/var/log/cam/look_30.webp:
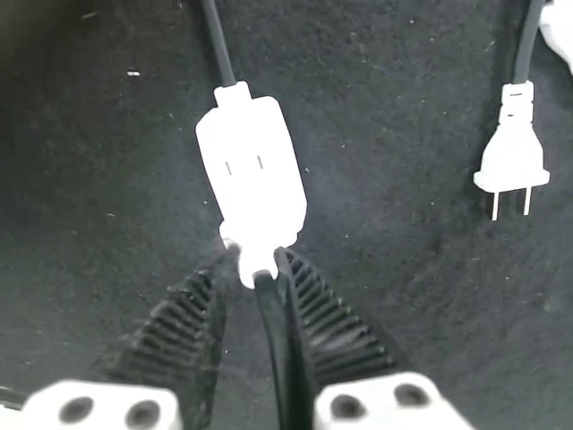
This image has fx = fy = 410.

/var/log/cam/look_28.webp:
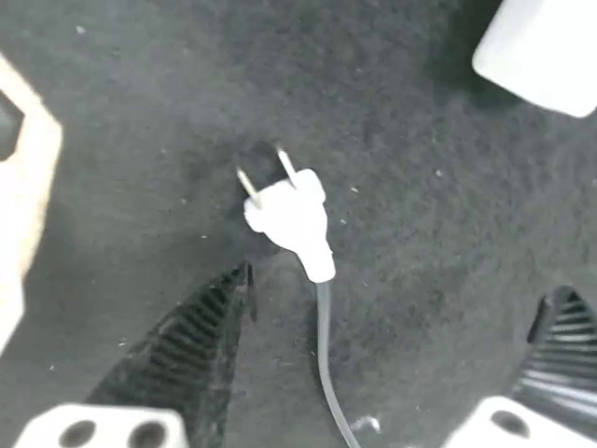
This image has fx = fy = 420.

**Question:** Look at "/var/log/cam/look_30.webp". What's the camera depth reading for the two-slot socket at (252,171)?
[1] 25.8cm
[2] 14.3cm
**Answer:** 2

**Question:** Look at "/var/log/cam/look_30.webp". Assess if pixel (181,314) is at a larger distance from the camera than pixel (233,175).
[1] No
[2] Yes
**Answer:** 1

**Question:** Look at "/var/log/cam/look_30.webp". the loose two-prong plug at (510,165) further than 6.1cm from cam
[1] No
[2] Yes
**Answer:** 2

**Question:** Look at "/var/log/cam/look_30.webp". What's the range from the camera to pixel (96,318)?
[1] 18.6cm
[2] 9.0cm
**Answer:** 1

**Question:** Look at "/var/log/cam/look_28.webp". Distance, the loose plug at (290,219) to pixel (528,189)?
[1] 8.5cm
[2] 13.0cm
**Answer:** 1

